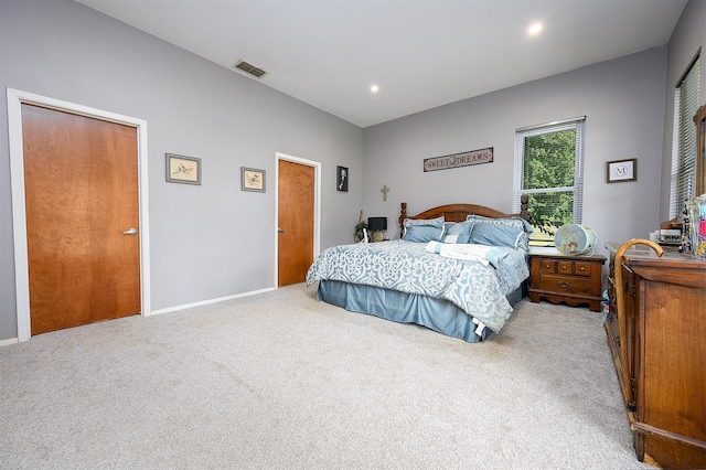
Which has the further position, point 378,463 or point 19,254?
point 19,254

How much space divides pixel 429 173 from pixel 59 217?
15.6 feet

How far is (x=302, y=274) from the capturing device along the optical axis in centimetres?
486

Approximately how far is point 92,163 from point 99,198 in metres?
0.33

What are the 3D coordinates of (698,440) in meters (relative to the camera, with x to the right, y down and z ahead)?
(1.30, 0.77, 1.07)

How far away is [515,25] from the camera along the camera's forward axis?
2.79 m

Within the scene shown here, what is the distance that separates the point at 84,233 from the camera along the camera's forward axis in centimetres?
273

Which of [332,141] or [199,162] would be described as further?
[332,141]

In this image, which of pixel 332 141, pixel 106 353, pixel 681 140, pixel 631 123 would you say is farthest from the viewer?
pixel 332 141

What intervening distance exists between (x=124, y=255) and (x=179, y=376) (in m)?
1.83

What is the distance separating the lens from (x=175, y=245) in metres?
3.26

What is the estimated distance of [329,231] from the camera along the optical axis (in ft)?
17.1

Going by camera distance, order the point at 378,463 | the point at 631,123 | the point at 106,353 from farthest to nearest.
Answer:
1. the point at 631,123
2. the point at 106,353
3. the point at 378,463

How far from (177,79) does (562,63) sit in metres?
4.58

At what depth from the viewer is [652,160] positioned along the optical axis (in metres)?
3.19

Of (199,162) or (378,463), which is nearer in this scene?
(378,463)

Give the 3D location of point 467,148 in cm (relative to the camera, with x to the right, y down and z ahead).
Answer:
(181, -138, 452)

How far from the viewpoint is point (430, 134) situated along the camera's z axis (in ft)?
16.1

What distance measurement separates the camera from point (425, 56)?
3.35 meters

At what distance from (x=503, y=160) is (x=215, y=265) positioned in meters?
4.28

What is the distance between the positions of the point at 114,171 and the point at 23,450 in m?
2.48

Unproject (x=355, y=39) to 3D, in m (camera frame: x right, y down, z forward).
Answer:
(0.03, -2.10, 3.05)

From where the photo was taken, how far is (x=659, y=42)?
307 centimetres
